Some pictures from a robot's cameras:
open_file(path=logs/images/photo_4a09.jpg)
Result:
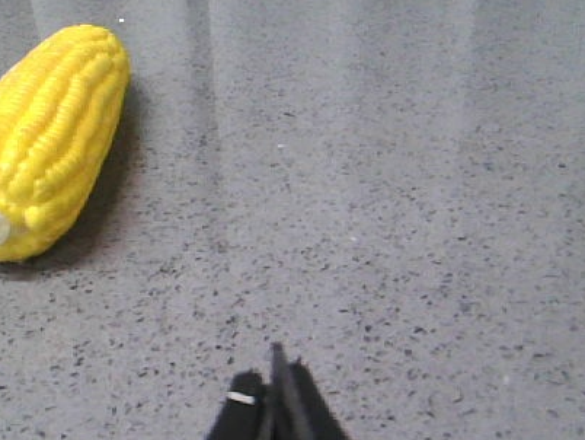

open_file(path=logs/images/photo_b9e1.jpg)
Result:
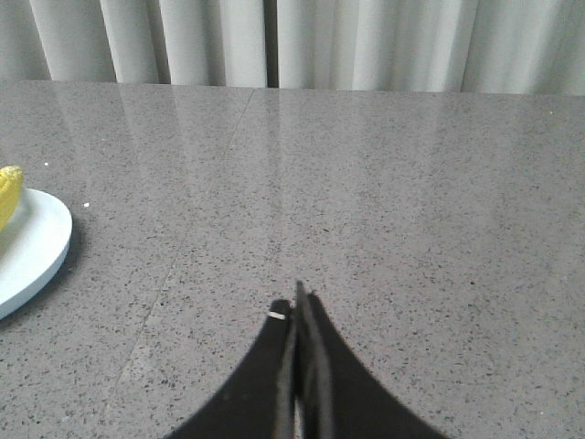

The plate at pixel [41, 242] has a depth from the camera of 37.5 cm.
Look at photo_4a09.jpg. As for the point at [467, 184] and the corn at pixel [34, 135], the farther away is the point at [467, 184].
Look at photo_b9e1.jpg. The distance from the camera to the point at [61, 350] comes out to 29.6 cm.
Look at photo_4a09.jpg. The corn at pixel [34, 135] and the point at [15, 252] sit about 3.9 cm from each other.
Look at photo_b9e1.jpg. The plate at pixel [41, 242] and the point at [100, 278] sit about 6.8 cm from each other.
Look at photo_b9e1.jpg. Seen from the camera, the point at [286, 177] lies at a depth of 47.6 cm.
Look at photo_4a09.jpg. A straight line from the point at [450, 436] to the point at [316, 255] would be 8.5 cm long.
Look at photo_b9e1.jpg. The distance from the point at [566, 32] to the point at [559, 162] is 26.3 cm.
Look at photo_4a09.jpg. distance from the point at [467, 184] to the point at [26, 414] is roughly 18.4 cm
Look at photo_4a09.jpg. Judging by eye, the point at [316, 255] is 24.8 cm from the camera.
